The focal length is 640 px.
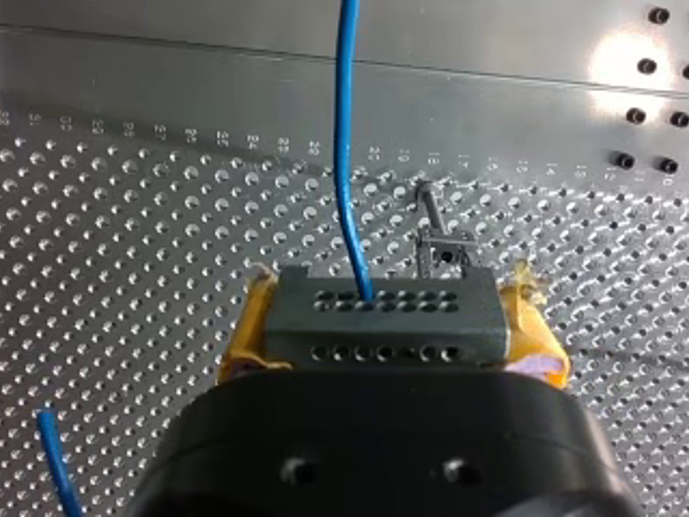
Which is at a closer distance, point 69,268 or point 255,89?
point 255,89

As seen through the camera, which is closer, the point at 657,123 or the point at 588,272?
the point at 657,123

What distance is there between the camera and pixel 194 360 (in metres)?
0.492

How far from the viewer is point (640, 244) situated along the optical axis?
1.457 ft

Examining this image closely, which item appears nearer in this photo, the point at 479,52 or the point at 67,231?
the point at 479,52

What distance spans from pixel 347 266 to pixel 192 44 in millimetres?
175

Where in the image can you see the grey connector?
(375, 313)

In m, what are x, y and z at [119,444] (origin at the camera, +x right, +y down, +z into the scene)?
(-0.178, 0.148, 0.523)

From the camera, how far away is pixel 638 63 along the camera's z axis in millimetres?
401

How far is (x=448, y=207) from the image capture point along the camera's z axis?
1.446 ft

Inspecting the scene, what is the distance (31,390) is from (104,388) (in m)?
0.056

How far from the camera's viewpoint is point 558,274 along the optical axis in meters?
0.455

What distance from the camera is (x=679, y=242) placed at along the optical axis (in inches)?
17.50

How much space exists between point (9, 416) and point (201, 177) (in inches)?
9.93

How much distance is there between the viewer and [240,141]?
430mm

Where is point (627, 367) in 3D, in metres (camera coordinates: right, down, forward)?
(0.215, 0.083, 0.479)

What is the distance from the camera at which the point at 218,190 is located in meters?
0.443

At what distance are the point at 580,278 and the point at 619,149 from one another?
0.094 metres
